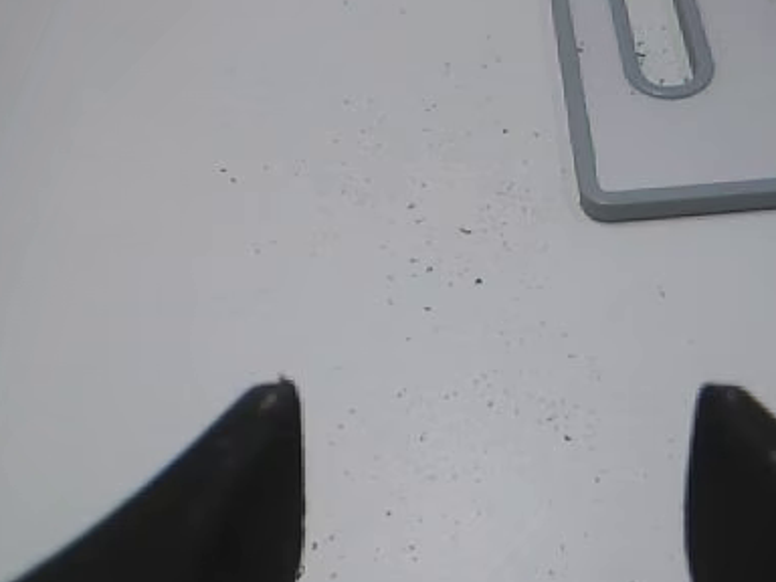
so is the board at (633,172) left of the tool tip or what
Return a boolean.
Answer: false
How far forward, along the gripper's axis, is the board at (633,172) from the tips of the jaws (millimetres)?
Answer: around 294 mm
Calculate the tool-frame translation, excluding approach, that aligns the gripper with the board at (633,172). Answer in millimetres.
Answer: right by 62 mm / down by 66 mm
